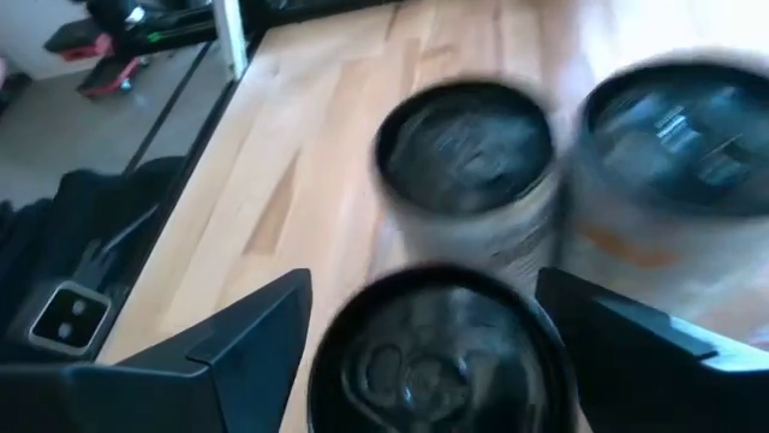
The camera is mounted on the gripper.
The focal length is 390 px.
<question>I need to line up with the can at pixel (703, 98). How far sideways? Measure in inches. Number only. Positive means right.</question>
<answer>3.1</answer>
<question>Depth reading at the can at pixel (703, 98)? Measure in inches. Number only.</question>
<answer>4.4</answer>
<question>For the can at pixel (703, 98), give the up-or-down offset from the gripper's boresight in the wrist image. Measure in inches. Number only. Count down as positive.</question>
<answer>-1.9</answer>
